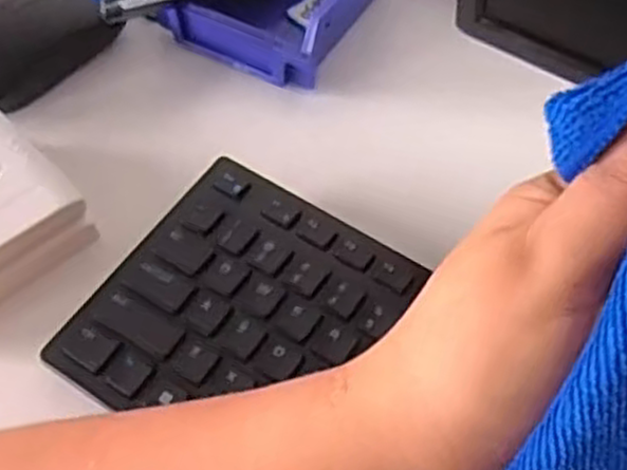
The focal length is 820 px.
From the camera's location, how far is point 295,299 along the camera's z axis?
34.4cm

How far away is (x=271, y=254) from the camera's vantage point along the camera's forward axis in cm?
35.8

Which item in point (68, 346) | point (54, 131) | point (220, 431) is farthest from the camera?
point (54, 131)

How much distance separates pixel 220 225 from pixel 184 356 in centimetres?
6.5

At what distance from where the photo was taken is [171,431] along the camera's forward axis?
9.20 inches

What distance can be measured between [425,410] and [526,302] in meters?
0.036

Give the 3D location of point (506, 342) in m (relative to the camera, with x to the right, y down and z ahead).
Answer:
(0.046, 0.025, 0.191)

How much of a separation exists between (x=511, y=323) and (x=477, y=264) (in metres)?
0.017

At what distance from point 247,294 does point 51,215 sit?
94mm

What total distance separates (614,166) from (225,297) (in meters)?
0.194

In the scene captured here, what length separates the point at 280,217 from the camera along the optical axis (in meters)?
0.369

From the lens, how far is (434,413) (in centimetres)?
19.6

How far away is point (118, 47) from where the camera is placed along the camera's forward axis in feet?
1.517

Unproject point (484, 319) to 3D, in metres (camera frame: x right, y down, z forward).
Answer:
(0.041, 0.020, 0.193)

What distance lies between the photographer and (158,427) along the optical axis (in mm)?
236

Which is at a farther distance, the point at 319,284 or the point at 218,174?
the point at 218,174

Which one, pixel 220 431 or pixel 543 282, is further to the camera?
pixel 220 431

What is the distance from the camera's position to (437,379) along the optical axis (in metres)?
0.196

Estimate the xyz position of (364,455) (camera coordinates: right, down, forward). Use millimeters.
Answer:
(13, 55, 200)

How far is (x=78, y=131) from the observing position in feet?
1.382

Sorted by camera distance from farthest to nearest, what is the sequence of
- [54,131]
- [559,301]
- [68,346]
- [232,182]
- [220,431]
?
[54,131] > [232,182] > [68,346] > [220,431] > [559,301]

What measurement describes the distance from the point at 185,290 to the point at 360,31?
20.8 cm
